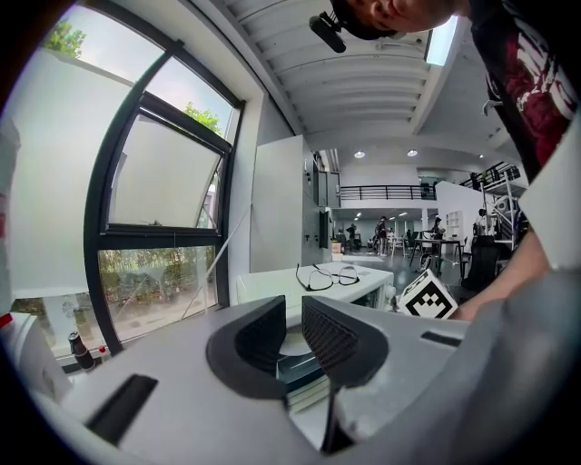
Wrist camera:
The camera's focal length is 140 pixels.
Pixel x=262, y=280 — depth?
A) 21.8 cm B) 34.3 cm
B
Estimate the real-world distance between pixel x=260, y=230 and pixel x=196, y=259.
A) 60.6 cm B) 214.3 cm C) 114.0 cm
A
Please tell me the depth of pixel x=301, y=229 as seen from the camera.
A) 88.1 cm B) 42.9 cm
A
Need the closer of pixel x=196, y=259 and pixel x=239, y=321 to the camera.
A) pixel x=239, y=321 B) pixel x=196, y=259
A
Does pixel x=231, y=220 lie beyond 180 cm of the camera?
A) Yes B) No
B
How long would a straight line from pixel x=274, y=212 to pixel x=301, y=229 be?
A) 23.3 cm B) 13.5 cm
A
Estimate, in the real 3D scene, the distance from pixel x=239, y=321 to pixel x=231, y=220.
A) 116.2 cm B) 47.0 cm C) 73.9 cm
A
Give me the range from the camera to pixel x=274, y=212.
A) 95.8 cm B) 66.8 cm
A
